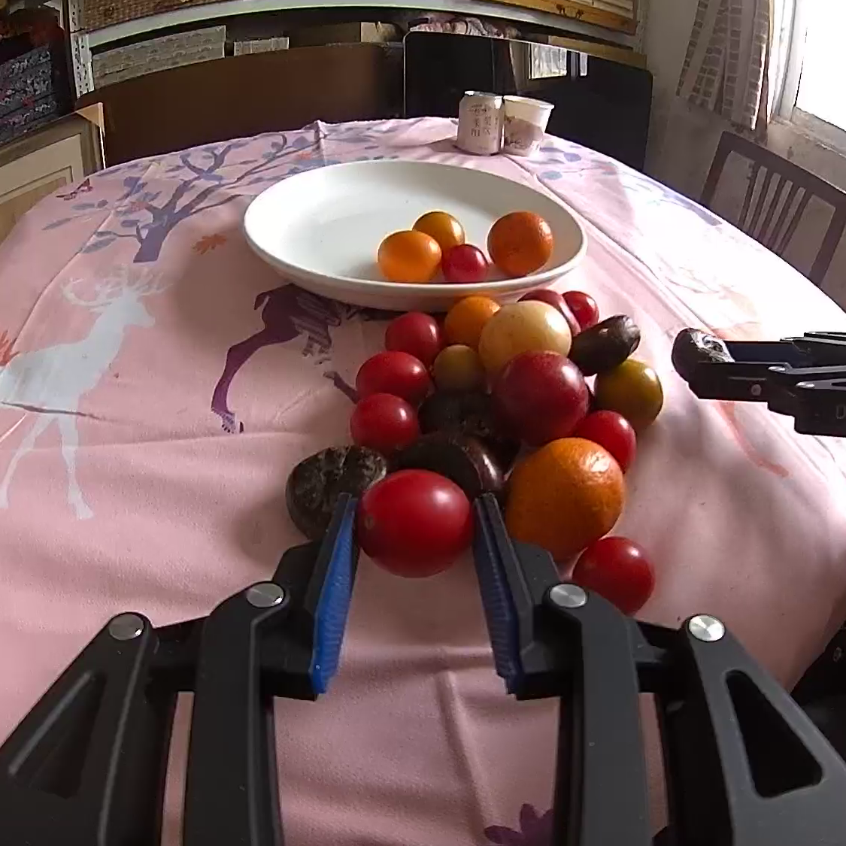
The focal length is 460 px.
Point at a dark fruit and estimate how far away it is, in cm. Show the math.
Pixel: (335, 471)
Edges: (291, 518), (364, 447)
Apparent size = sqrt((364 - 291)**2 + (518 - 447)**2) = 102 px
Physical size ~ 3.9 cm
Depth = focal length * physical size / apparent size = 460 * 3.9 / 102 = 17.6 cm
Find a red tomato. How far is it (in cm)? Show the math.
Pixel: (414, 519)
Edges: (414, 469), (414, 577)
Apparent size = 577 - 469 = 108 px
Physical size ~ 2.7 cm
Depth = focal length * physical size / apparent size = 460 * 2.7 / 108 = 11.5 cm
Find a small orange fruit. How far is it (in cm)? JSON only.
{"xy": [565, 498], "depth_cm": 14.4}
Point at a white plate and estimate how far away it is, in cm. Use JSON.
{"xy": [318, 224], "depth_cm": 35.7}
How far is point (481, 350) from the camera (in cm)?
20.6
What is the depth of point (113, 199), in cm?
45.5
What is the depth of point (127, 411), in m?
0.210
